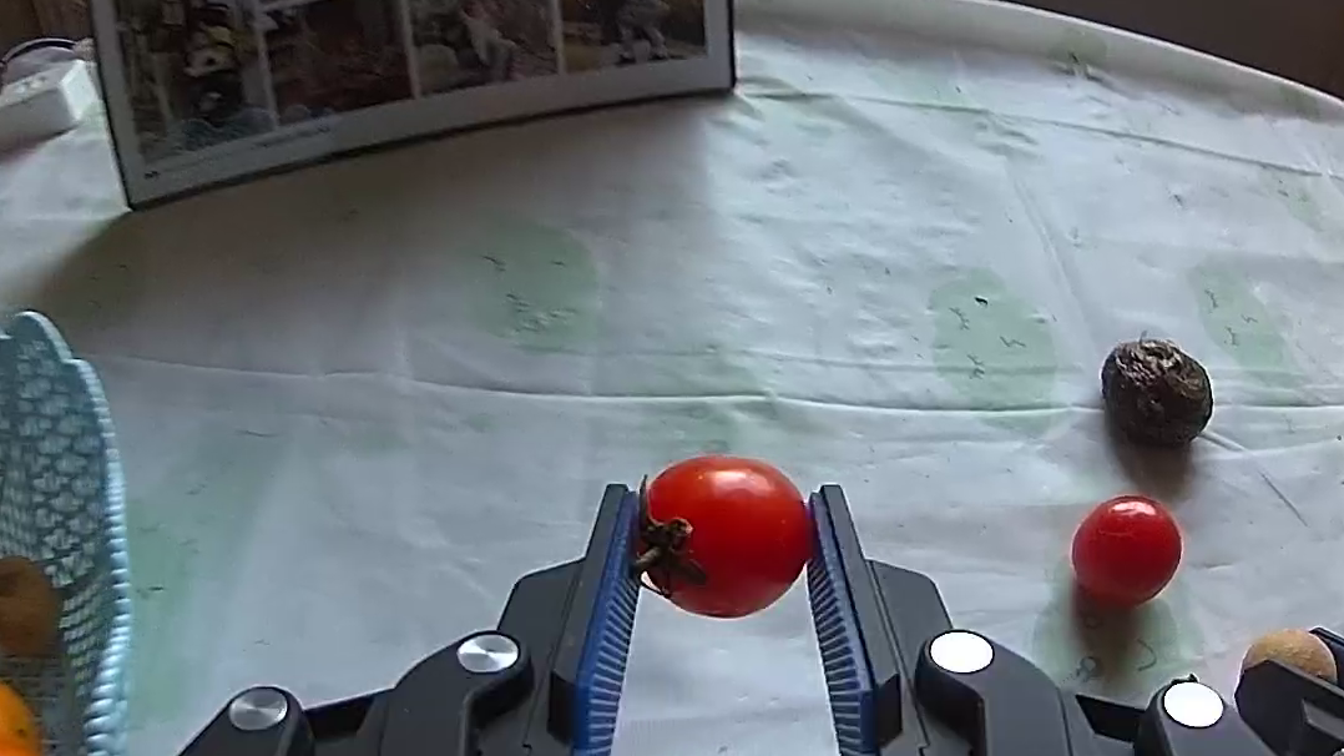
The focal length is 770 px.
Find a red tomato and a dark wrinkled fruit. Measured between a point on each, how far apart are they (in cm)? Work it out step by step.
Red tomato: at (722, 545), depth ≈ 10.6 cm
Dark wrinkled fruit: at (1151, 387), depth ≈ 20.7 cm
Gap across the image ≈ 13.2 cm
Depth gap = 20.7 - 10.6 = 10.1 cm
Straight-line distance = √(gap across the image² + depth gap²) = √(13.2² + 10.1²) = 16.6 cm
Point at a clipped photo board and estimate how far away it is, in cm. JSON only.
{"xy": [292, 4], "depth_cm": 26.6}
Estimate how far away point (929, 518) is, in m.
0.195
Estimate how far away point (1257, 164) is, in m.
0.367
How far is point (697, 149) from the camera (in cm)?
31.7
